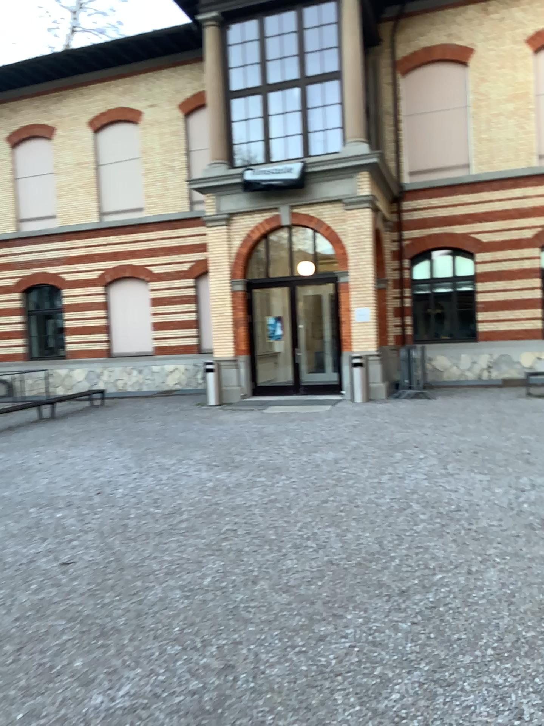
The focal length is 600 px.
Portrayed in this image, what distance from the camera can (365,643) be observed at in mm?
3088

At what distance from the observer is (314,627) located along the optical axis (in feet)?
10.8

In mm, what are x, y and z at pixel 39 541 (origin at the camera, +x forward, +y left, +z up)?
(4871, 1881, -1517)

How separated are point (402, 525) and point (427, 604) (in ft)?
4.47

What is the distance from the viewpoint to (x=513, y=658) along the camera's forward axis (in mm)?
2887

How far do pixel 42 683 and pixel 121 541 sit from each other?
1.86 metres

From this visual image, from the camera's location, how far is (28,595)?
12.9 feet

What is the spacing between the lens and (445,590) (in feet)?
12.0

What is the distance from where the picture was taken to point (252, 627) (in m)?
3.35

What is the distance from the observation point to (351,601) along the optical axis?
141 inches

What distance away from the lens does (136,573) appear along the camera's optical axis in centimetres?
418

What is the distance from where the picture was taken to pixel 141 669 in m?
2.99

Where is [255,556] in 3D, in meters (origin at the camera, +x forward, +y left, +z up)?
(4.38, 0.12, -1.47)

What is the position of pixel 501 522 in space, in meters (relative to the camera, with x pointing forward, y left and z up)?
(4.76, -1.83, -1.32)
